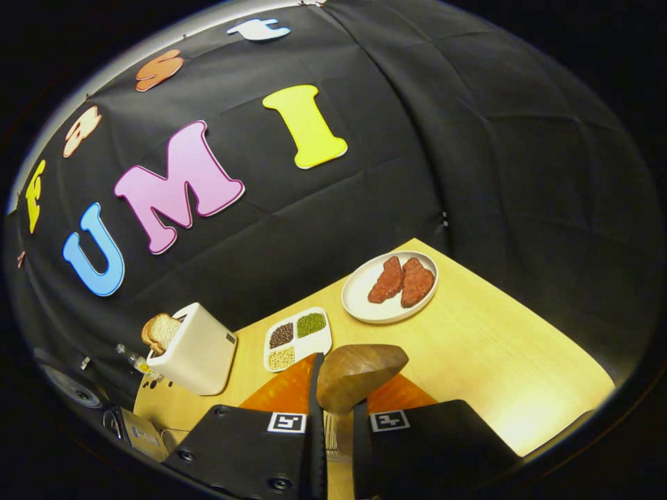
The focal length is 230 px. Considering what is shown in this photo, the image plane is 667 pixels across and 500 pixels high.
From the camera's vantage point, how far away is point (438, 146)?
24.31 inches

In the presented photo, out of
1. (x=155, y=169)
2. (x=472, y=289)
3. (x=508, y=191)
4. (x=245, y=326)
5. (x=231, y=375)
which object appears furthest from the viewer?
(x=245, y=326)

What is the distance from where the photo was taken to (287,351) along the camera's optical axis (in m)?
0.389

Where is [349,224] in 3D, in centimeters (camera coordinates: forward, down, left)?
(67.7, -8.8, -4.8)

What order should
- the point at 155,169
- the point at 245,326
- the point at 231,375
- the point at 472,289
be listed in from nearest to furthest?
the point at 472,289 → the point at 231,375 → the point at 155,169 → the point at 245,326

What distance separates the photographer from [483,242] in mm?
678

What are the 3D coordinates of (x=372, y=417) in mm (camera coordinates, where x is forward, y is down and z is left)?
(60, 72, -14)

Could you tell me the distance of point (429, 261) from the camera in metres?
0.417

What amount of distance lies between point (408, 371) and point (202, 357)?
402mm

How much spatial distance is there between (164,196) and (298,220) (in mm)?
412

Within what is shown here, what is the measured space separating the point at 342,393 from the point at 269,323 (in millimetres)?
500

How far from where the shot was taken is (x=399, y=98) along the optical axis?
0.598m

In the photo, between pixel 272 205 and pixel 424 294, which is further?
pixel 272 205

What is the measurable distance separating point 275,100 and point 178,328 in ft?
2.394

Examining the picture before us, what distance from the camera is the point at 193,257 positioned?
1.814ft

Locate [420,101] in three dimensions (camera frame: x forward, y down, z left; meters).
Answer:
(0.542, -0.569, -0.286)

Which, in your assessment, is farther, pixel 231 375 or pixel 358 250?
pixel 358 250

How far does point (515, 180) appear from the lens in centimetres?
45.4

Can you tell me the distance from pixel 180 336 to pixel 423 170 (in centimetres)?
89.8

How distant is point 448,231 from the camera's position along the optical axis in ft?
2.638

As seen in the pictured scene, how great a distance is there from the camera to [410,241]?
0.575m

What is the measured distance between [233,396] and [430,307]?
441mm
